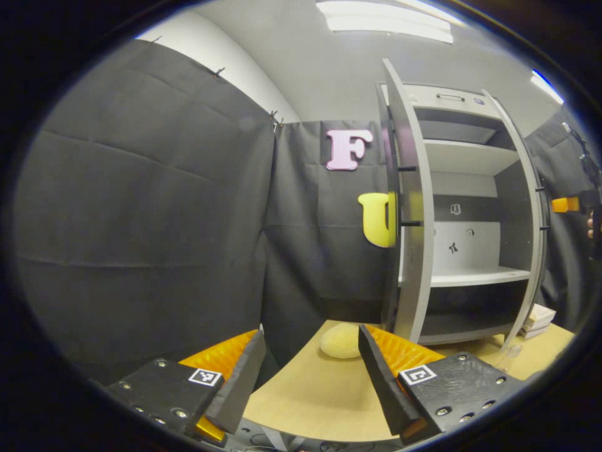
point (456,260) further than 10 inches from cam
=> yes
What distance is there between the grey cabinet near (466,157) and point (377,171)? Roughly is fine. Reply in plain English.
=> The Euclidean distance from the grey cabinet near (466,157) to point (377,171) measures 24 inches.
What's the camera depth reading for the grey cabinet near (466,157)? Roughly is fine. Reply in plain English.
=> The range from the camera to the grey cabinet near (466,157) is 20 inches.
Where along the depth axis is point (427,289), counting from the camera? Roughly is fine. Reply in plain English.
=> From the viewpoint of this photo, point (427,289) is 9 inches away.
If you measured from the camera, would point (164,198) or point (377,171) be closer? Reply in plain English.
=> In this photo, of point (164,198) and point (377,171), the one closer to the camera is point (164,198).
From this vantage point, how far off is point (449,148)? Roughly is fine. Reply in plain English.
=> From where the picture was taken, point (449,148) is about 19 inches away.
